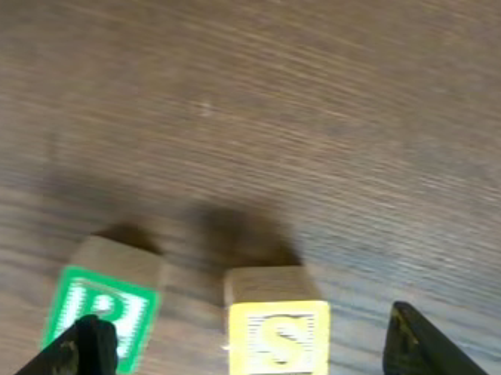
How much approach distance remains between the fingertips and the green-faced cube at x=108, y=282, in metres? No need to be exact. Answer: roughly 0.05 metres
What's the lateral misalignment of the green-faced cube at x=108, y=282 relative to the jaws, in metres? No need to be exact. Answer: 0.04 metres left
